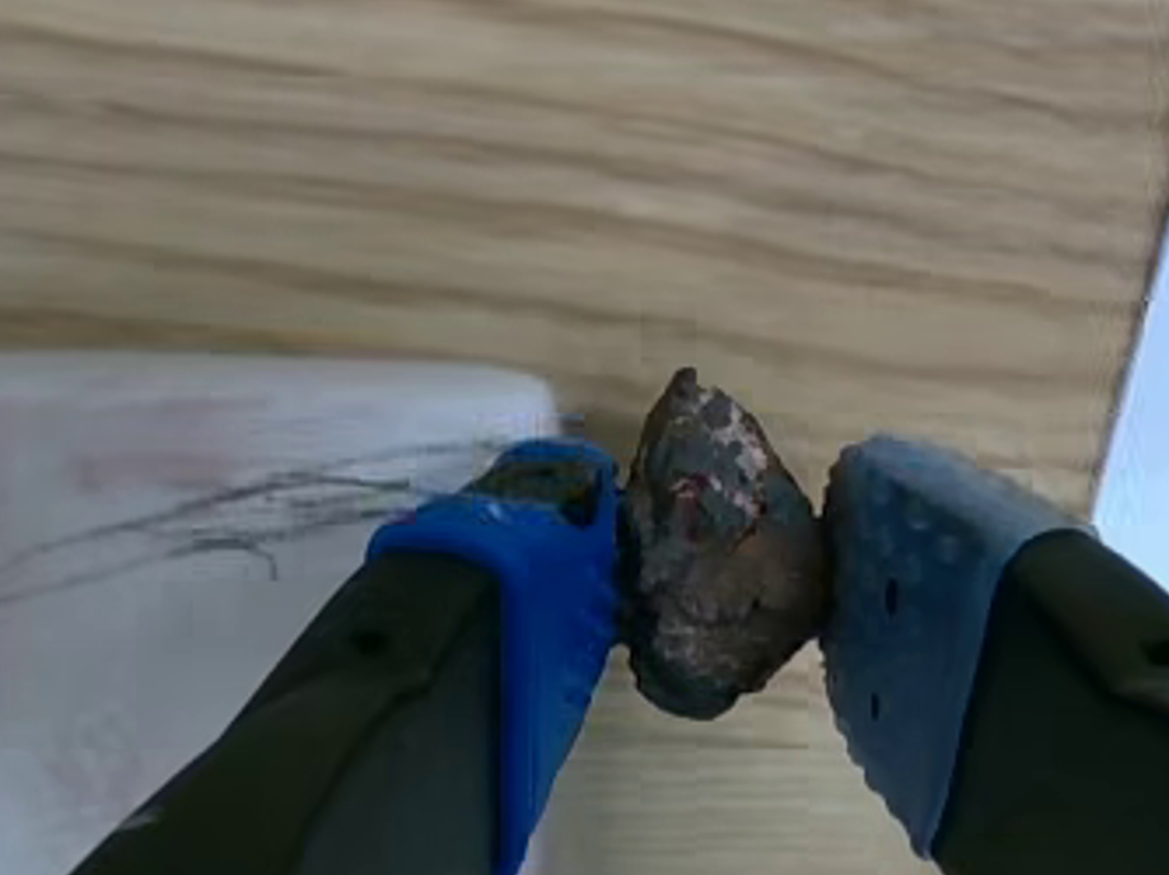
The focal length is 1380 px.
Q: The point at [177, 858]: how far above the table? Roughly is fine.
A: Approximately 2 in.
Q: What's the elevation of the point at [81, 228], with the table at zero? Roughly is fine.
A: Approximately 0 in.
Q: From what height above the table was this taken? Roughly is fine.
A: Approximately 5 in.
